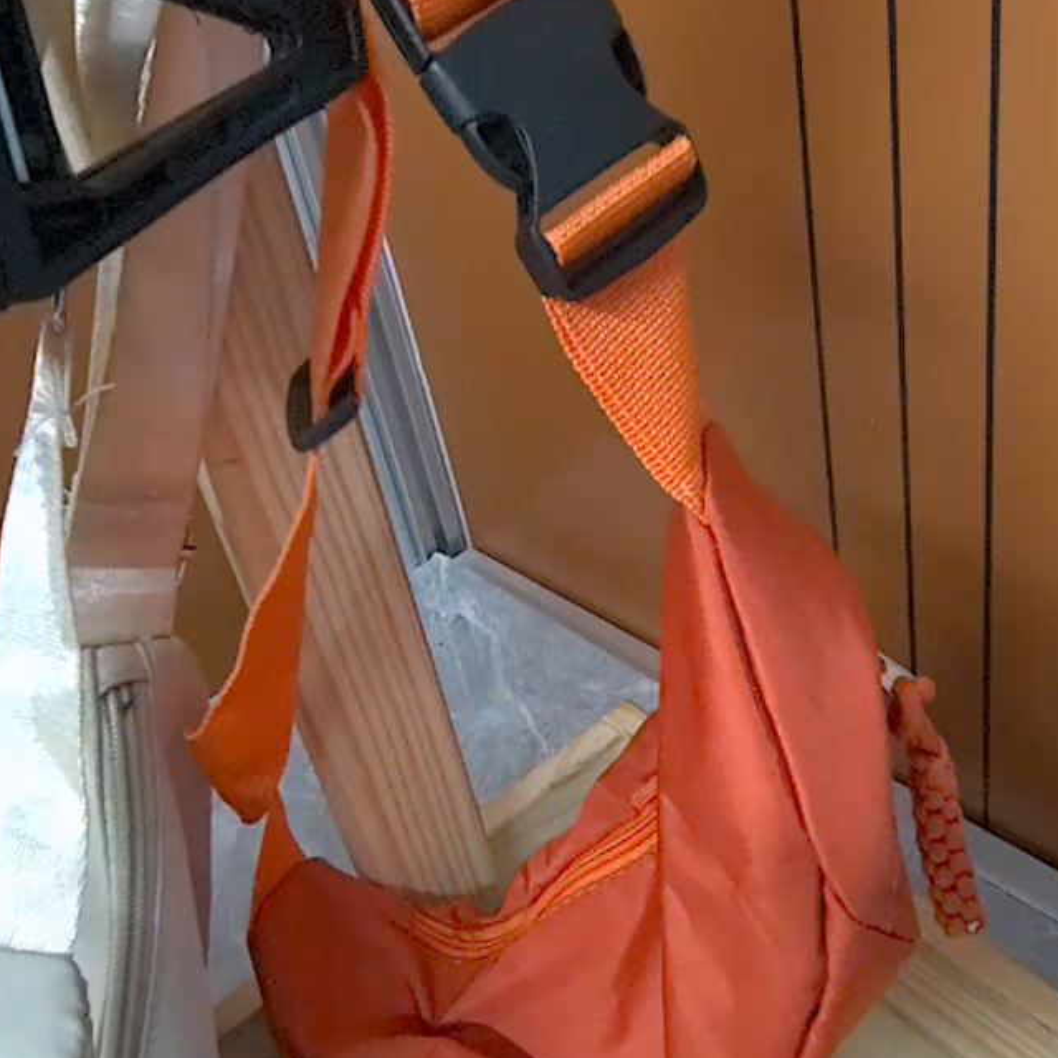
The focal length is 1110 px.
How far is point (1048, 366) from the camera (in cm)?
35.9
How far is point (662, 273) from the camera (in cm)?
22.8
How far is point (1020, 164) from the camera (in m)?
0.332
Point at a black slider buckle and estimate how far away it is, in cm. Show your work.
Location: (534, 83)
Endpoints: (466, 142), (632, 46)
Span in the image = sqrt((632 - 466)^2 + (142 - 46)^2) = 192 px
Physical span ≈ 3.8 cm
Distance from the camera = focal length * physical span / span in the image = 1110 * 3.8 / 192 = 22.0 cm
